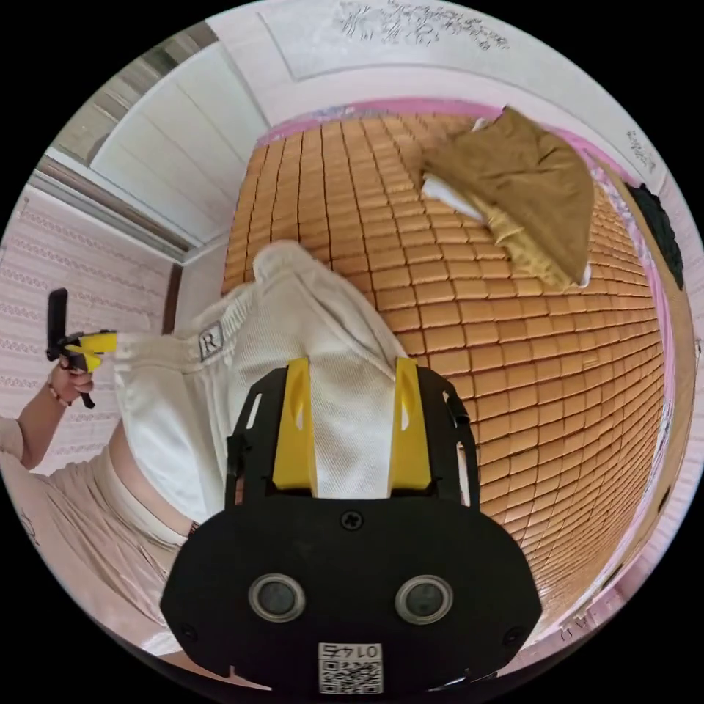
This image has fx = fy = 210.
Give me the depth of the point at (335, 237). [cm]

24.2

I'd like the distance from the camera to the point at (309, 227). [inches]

9.9

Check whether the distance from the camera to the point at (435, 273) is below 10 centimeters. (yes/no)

no

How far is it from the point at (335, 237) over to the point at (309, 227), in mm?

45

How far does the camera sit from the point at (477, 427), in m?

0.196

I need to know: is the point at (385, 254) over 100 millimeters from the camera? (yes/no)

yes

